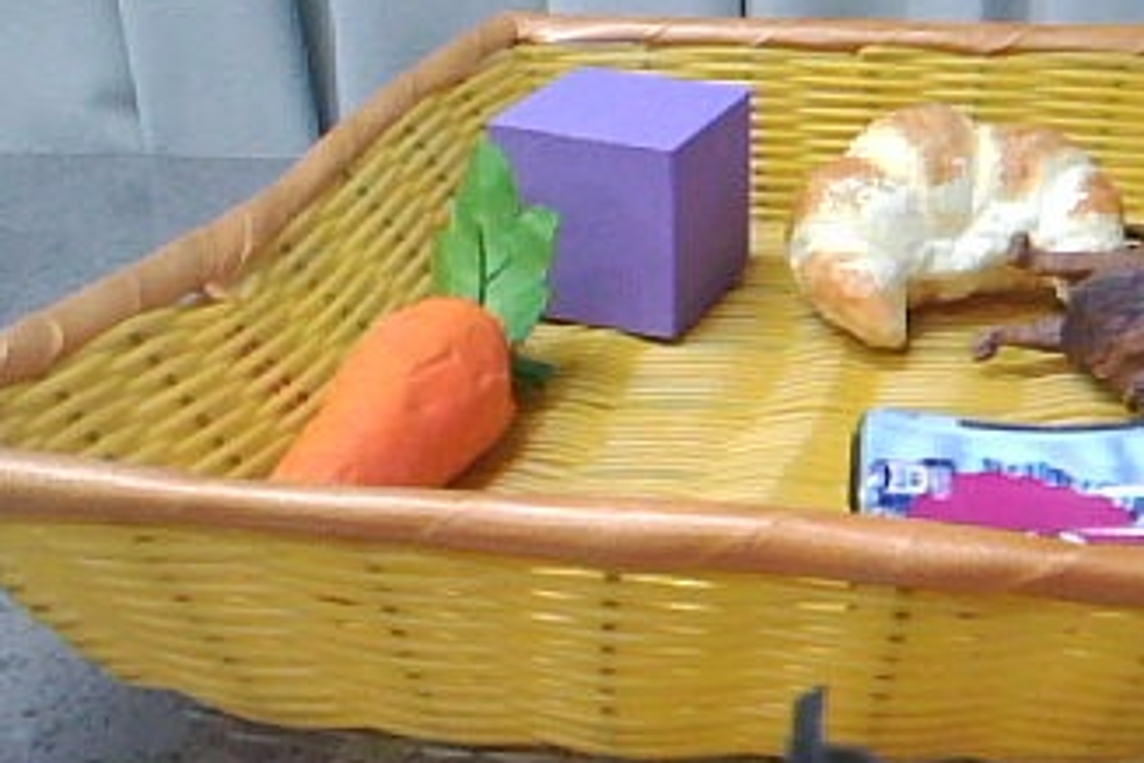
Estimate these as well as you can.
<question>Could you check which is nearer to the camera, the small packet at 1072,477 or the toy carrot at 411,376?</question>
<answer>the small packet</answer>
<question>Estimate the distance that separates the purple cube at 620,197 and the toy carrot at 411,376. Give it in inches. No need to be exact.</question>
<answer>approximately 4 in</answer>
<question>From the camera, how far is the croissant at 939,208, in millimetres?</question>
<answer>approximately 501 mm</answer>
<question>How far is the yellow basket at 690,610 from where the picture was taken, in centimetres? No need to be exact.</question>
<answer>approximately 27 cm</answer>
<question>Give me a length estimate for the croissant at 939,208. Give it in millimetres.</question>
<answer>approximately 94 mm</answer>
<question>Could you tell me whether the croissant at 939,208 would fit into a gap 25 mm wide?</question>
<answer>no</answer>
